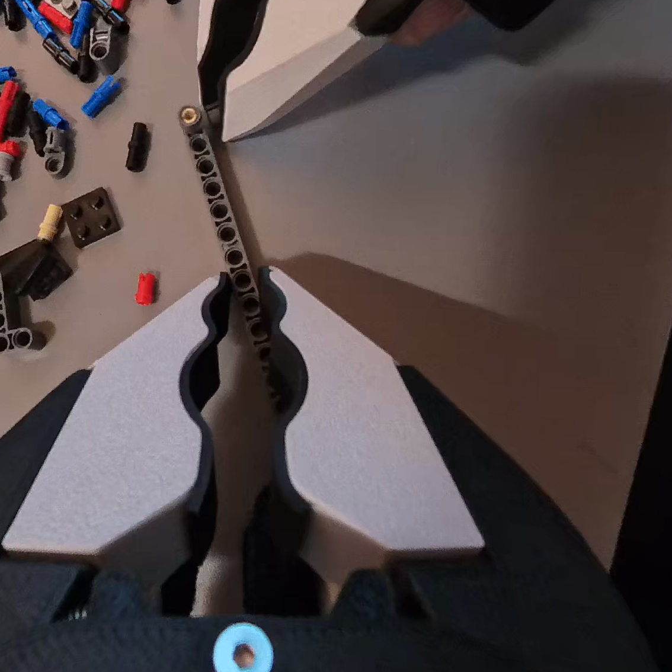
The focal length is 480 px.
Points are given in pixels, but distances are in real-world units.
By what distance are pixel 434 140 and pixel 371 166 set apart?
21mm

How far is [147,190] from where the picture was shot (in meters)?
0.15

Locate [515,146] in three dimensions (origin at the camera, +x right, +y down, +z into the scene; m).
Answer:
(0.053, -0.059, 0.160)

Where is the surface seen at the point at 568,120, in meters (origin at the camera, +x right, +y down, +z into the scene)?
(0.068, -0.066, 0.162)

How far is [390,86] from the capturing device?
16.1cm

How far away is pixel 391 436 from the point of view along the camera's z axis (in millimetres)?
83

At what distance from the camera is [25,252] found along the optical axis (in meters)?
0.14

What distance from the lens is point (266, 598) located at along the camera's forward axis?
0.14 meters

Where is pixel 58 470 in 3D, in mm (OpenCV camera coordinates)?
(-43, 21, 67)

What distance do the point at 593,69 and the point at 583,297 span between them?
7.2cm

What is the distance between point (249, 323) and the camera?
0.484 ft

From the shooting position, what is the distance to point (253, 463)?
0.14m

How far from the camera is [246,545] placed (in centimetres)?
14.1

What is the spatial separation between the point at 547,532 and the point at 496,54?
15.0 centimetres

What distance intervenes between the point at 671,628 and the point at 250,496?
0.596 ft

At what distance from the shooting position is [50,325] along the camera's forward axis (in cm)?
14.6
